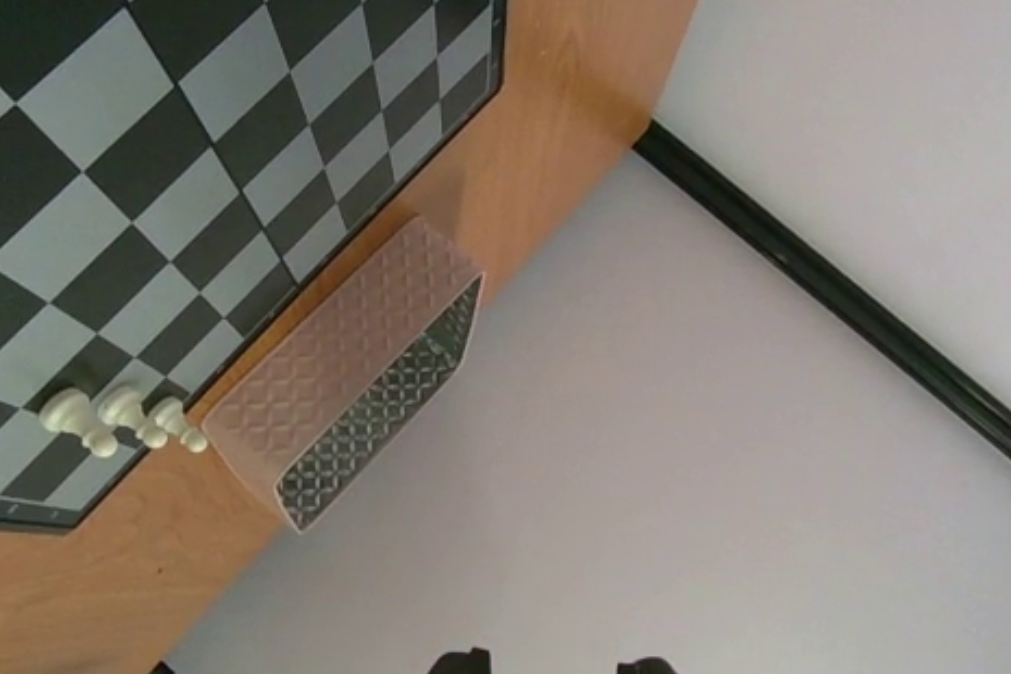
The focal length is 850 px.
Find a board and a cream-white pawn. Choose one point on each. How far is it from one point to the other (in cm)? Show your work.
Board: at (142, 90), depth ≈ 20.8 cm
Cream-white pawn: at (68, 414), depth ≈ 27.2 cm
Difference in the image plane ≈ 9.8 cm
Depth difference = 27.2 − 20.8 = 6.4 cm
Total distance = √(difference in the image plane² + depth difference²) = √(9.8² + 6.4²) = 11.7 cm
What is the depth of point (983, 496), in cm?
89.2
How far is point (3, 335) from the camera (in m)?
0.229
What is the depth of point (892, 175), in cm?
73.9
